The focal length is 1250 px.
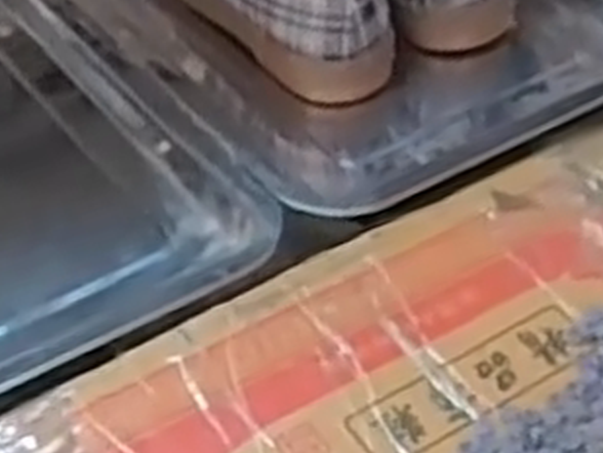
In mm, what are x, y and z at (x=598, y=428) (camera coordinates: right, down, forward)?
(126, 86, 530)

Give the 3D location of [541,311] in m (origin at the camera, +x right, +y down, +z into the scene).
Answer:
(0.112, 0.040, 0.585)

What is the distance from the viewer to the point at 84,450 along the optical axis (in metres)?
0.521

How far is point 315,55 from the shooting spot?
27.27 inches

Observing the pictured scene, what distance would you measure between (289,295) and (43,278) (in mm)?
125

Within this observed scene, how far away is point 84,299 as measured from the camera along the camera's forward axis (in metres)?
0.599

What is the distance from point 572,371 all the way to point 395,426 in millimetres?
86

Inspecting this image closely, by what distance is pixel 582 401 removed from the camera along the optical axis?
542mm

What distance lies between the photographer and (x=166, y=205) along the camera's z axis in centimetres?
64.8

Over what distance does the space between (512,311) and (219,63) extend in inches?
11.38

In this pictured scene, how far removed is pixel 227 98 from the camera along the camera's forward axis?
0.806 m

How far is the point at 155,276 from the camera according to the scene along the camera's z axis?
604 mm

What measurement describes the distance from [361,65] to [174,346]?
0.220 m

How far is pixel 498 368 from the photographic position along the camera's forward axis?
0.561 metres

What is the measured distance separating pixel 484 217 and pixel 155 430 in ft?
0.678

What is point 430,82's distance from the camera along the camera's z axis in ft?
2.511

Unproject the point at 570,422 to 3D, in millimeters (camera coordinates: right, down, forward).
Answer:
(115, 84, 532)
